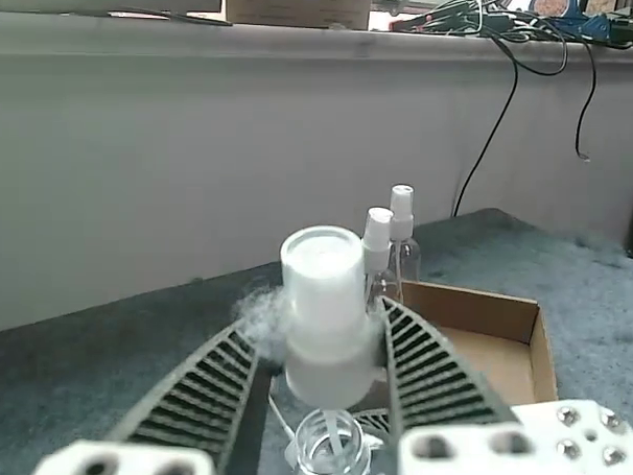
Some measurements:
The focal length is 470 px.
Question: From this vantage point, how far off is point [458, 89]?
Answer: approximately 25.7 in

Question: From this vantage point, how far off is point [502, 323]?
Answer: approximately 16.8 in

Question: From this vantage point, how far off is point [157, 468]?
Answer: approximately 2.8 in

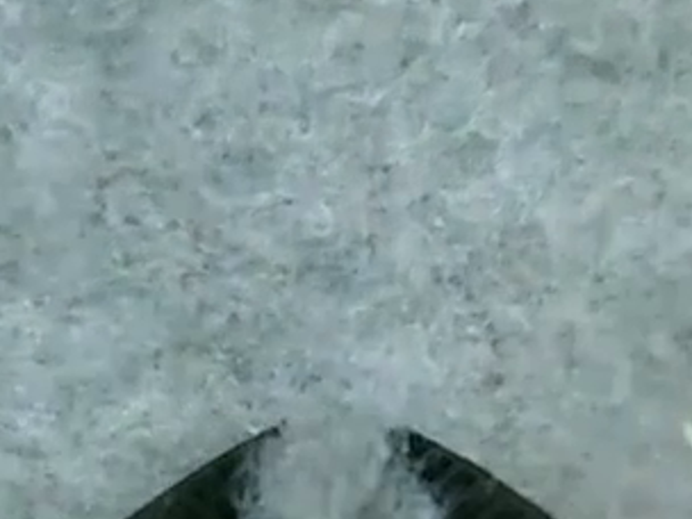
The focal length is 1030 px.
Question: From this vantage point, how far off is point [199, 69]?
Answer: approximately 3.5 in

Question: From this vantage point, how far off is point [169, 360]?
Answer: approximately 4.1 in

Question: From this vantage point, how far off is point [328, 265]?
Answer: approximately 3.9 in

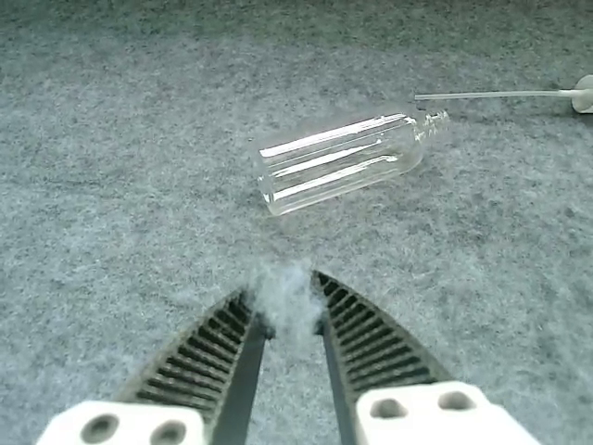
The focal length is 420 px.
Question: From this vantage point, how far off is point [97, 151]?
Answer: approximately 10.2 in

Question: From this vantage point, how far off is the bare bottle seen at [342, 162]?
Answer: approximately 9.9 in

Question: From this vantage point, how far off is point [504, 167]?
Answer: approximately 9.9 in

